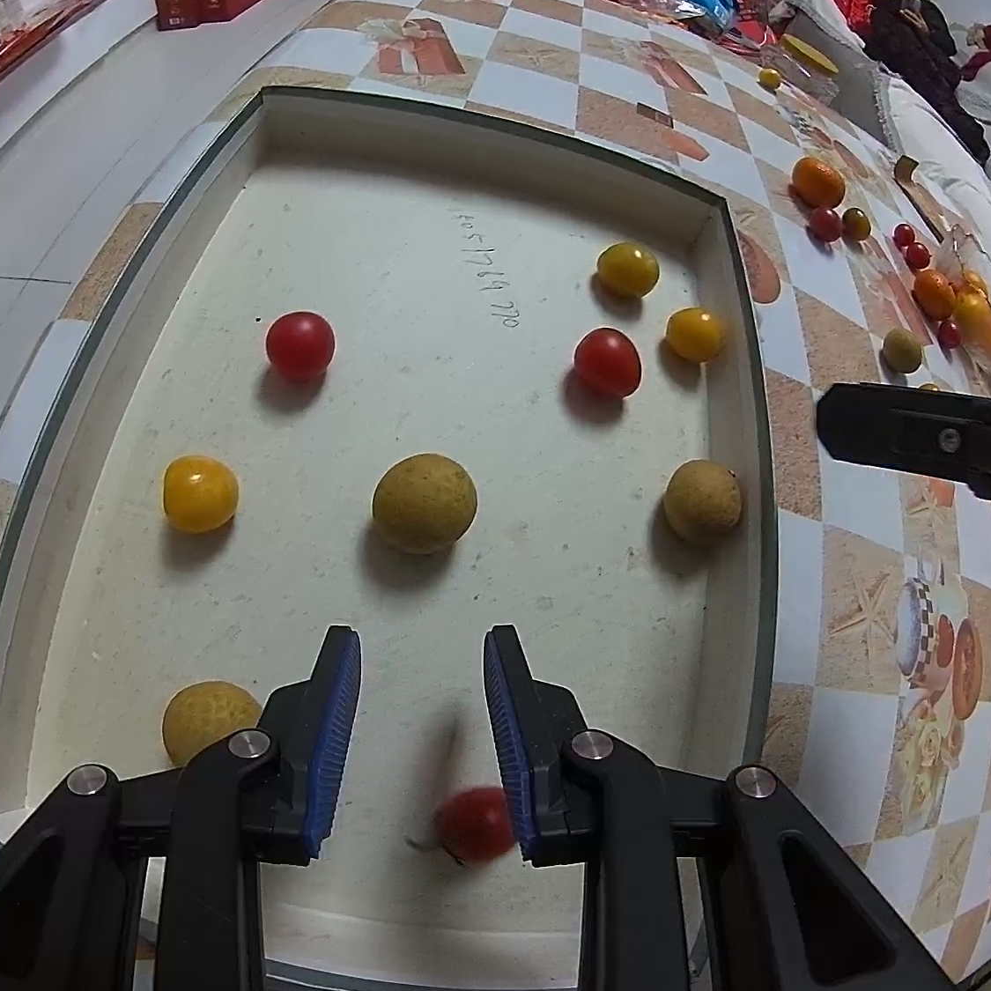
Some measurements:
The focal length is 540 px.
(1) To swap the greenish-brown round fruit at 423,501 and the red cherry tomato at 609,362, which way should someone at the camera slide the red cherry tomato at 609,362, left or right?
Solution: left
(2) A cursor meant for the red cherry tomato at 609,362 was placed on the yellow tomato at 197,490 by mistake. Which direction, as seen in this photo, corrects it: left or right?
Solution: right
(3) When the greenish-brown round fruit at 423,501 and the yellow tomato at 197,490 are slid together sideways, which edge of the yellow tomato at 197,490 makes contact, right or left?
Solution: right
